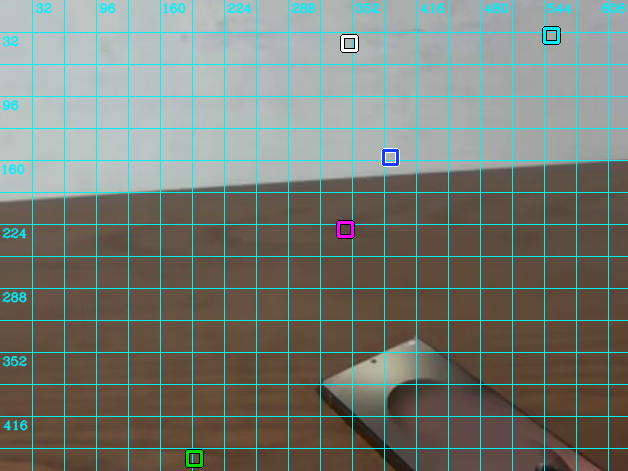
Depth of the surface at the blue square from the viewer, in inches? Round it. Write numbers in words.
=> twenty-five inches
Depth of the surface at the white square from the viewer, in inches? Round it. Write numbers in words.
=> twenty-three inches
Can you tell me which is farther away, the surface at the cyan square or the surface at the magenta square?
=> the surface at the cyan square
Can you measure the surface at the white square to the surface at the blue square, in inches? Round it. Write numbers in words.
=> five inches
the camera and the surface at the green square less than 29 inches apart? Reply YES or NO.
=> YES
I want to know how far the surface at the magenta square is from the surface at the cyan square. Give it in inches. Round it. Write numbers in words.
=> eleven inches
